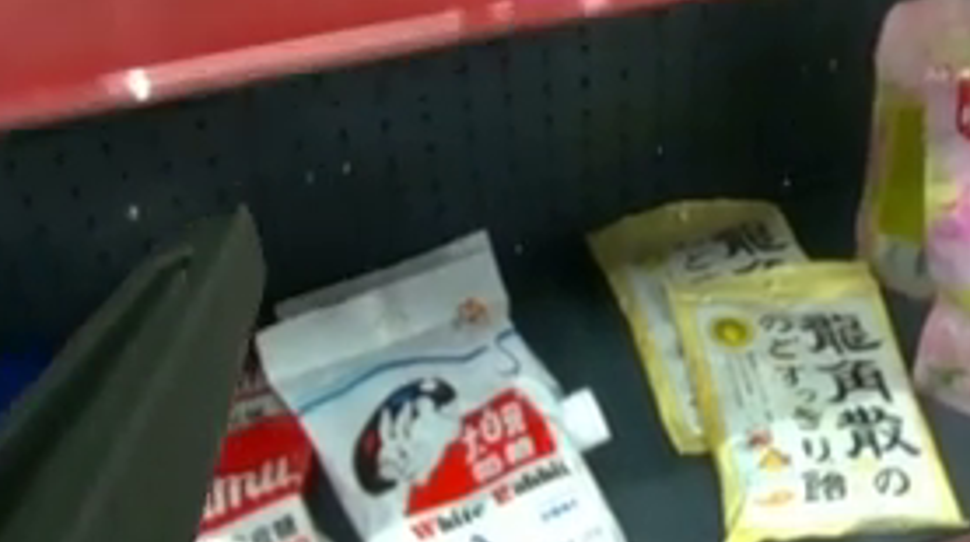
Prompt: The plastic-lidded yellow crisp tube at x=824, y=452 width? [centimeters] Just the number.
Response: 12.3

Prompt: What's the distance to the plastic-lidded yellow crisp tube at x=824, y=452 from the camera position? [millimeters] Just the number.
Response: 631

